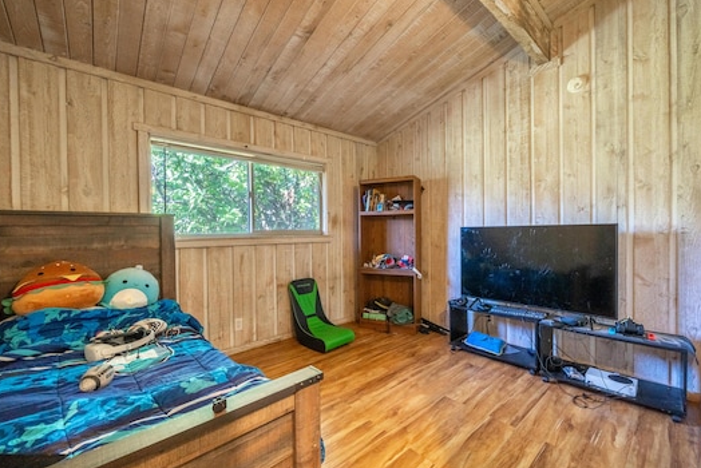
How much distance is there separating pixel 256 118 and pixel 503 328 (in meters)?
3.18

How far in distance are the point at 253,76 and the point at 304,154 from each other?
0.98m

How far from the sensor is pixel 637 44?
2.32 m

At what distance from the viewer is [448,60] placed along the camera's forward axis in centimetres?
294

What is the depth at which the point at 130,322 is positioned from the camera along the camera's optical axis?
2.00 m

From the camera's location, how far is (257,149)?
3182 mm

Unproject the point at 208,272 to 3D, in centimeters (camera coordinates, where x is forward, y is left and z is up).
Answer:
(294, 125, -34)

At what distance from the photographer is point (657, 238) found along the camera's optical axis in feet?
7.35

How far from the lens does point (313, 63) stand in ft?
8.92

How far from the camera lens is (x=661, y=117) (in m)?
2.22

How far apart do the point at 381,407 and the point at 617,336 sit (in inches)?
65.4

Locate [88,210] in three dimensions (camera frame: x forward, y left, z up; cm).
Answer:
(238, 184, 17)

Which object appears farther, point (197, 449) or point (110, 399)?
point (110, 399)

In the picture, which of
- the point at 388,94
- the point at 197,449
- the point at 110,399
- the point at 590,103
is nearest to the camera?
the point at 197,449

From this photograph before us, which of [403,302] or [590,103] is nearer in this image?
[590,103]

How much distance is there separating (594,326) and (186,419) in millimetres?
2696

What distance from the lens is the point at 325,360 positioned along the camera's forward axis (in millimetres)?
2881

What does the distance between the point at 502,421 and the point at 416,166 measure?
2.71 meters

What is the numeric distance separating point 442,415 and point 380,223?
2.46 metres

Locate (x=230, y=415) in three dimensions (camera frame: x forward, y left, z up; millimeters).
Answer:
(872, 313, -479)

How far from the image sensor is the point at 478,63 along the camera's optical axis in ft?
10.0

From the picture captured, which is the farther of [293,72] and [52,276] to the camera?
[293,72]

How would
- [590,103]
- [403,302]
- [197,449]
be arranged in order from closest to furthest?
[197,449] < [590,103] < [403,302]
